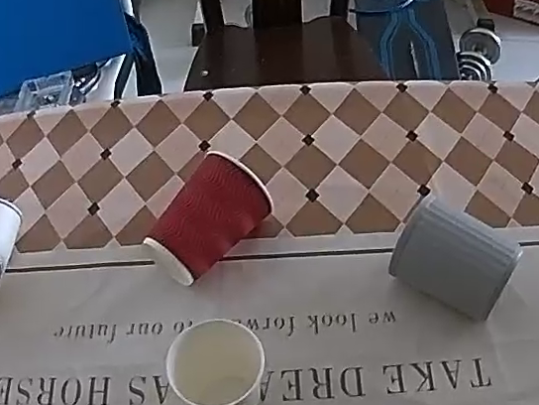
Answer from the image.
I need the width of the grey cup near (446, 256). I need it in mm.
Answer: It's about 105 mm across.
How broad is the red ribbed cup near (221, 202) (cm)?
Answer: Roughly 7.3 cm.
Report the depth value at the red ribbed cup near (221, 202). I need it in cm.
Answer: 56.5 cm or so.
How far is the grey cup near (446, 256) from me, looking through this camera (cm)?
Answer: About 53.4 cm.
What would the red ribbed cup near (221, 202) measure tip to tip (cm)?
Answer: around 12.3 cm
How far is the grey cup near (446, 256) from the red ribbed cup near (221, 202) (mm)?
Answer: That's roughly 213 mm.
